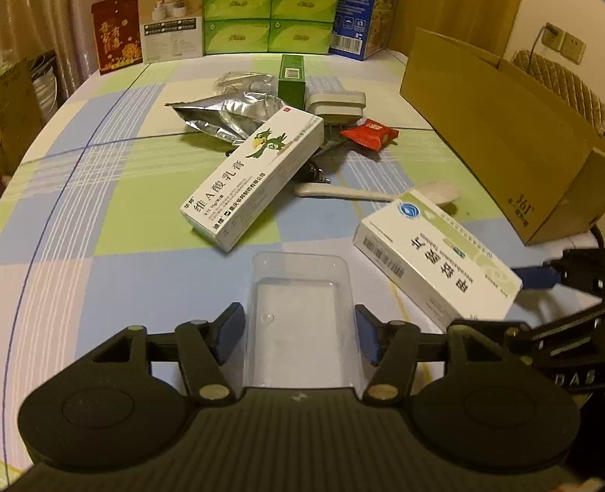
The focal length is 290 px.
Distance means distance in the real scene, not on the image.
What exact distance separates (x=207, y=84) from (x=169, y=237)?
0.30 m

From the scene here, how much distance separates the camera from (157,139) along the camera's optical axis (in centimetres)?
27.5

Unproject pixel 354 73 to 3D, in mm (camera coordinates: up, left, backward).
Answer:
(315, -96, -457)

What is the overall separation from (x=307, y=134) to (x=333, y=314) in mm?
129

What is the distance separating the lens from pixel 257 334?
0.16m

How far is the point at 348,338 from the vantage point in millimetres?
162

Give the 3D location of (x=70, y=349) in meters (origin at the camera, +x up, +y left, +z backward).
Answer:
(-0.068, 0.150, -0.132)

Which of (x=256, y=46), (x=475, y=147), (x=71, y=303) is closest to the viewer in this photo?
(x=71, y=303)

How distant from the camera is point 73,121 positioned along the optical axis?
295 mm

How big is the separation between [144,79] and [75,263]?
1.249ft

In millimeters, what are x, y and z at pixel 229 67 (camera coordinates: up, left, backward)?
(311, 128, -424)

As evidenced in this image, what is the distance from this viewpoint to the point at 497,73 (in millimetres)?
212

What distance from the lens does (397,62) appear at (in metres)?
0.56

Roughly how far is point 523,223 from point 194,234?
0.31m

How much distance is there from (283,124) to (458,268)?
165 millimetres

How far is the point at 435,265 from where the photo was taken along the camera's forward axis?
0.17 meters

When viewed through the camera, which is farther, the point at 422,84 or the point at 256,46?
the point at 256,46

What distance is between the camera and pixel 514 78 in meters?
0.35

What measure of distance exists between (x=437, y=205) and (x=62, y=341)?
1.009ft

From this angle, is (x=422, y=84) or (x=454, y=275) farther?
(x=422, y=84)

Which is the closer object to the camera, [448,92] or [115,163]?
[115,163]

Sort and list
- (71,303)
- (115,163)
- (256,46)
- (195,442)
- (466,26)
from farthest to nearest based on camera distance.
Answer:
1. (466,26)
2. (256,46)
3. (115,163)
4. (71,303)
5. (195,442)

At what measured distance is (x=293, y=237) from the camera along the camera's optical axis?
20.9cm
